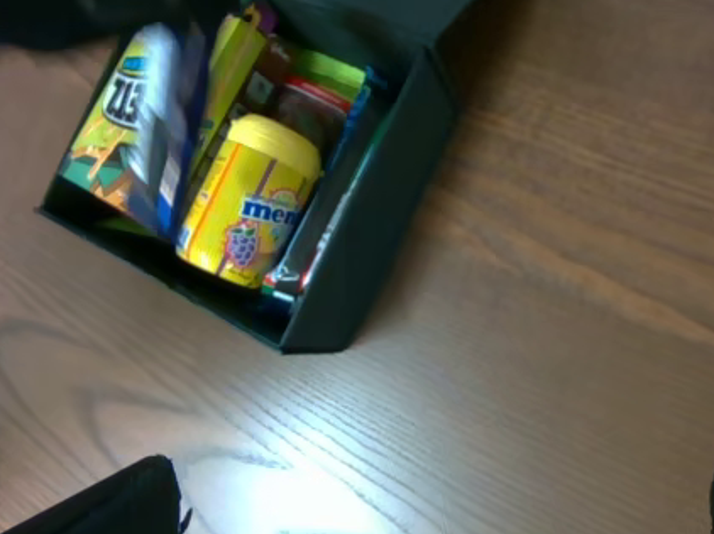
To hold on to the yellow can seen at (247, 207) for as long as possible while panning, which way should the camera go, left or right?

left

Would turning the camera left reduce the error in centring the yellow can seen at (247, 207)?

yes

